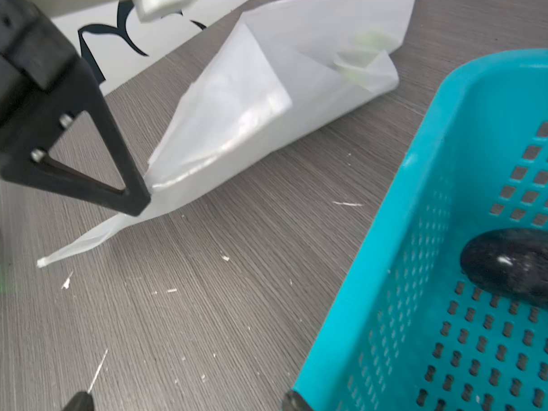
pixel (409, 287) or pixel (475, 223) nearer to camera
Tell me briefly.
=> pixel (409, 287)
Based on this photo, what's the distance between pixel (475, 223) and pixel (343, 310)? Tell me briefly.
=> Straight line: 0.175 metres.
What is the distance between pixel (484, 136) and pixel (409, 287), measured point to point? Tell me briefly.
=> Around 0.101 metres.
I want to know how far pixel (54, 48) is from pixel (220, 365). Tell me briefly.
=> Approximately 0.212 metres.
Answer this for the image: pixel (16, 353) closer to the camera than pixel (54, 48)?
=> no
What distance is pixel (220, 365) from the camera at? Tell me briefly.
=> Somewhere near 0.221 metres.
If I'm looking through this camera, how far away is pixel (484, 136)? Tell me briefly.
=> About 0.226 metres.
